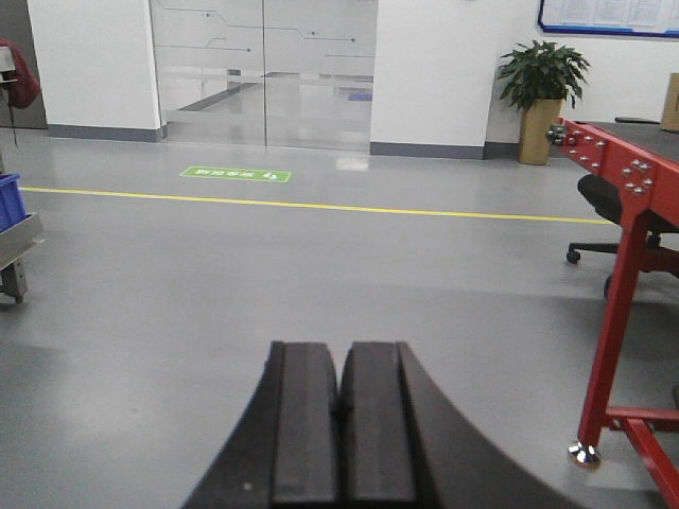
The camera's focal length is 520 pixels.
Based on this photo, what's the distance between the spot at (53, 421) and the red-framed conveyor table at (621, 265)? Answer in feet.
4.8 feet
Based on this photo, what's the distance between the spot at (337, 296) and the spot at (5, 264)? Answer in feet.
3.7 feet
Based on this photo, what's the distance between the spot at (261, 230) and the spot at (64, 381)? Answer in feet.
4.3 feet
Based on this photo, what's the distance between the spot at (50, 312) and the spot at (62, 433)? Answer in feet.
2.2 feet
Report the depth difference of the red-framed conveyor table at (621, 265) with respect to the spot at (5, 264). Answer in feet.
-1.4 feet
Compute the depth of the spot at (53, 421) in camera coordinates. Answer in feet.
4.6 feet
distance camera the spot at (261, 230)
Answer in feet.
8.9 feet
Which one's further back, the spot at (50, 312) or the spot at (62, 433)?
the spot at (50, 312)
